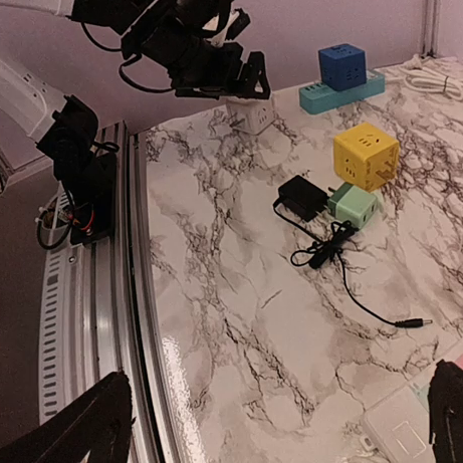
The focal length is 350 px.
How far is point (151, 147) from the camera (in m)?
0.561
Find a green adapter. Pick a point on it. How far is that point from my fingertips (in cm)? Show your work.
Where the fingertips would meet: pixel (277, 395), depth ≈ 9.4 cm
Green adapter: pixel (353, 204), depth ≈ 37.7 cm
Forward = object depth − fingertip depth = 37.7 − 9.4 = 28.3 cm
Right of the fingertips ≈ 8.6 cm
Down from the fingertips ≈ -6.8 cm
Total distance = √(forward² + right² + down²) = √(28.3² + 8.6² + (-6.8)²) = 30.3 cm
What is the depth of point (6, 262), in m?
0.425
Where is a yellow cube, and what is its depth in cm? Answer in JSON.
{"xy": [366, 152], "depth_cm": 38.3}
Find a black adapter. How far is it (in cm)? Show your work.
Position in the image: (300, 196)
Edges: (283, 184), (320, 210)
Apparent size = √((320 − 283)² + (210 − 184)²) = 45 px
True size ≈ 5.4 cm
Depth = focal length × true size / apparent size = 350 × 5.4 / 45 = 42.0 cm
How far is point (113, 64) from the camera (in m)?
0.566
